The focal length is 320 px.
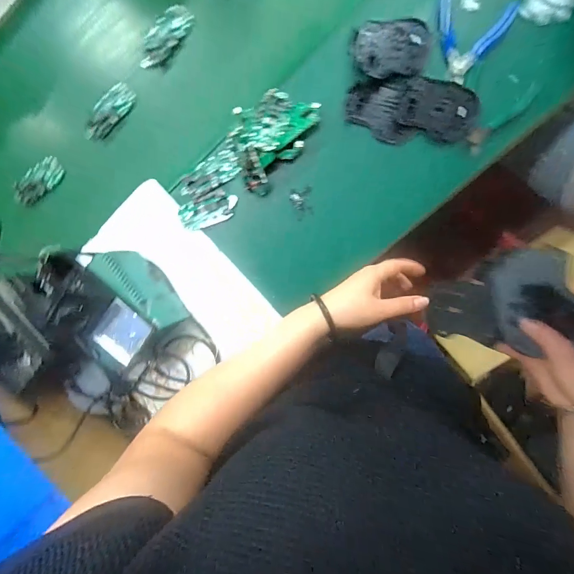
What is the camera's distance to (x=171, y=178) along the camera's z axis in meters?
0.573

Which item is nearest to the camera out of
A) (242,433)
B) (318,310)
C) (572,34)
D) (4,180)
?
(242,433)

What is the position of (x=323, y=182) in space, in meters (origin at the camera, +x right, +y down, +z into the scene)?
(0.057, -0.162, 0.504)

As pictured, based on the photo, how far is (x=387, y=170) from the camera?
49.6 centimetres

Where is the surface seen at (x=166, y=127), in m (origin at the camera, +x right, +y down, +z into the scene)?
(-0.204, -0.270, 0.549)

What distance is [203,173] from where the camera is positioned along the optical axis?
1.702 ft

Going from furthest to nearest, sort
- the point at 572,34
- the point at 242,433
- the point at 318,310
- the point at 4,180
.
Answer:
the point at 4,180 → the point at 572,34 → the point at 318,310 → the point at 242,433

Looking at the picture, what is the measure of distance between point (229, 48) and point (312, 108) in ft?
0.595

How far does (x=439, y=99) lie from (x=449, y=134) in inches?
2.05

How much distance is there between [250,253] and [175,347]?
20.7cm

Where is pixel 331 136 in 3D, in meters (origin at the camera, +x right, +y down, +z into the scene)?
(0.068, -0.229, 0.494)

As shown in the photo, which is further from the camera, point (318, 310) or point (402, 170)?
point (402, 170)

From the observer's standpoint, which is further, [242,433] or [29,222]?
[29,222]

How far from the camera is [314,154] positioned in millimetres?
502

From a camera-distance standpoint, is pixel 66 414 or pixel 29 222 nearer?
pixel 66 414

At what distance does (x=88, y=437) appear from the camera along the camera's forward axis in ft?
1.757

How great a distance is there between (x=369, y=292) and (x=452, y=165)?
0.885 feet

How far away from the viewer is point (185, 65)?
1.725ft

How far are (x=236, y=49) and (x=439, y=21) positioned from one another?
30.6 centimetres

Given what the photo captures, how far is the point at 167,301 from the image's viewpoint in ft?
1.606

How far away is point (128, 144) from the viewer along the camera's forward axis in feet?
1.795

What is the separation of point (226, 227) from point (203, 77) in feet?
0.830

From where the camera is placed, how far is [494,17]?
461 millimetres
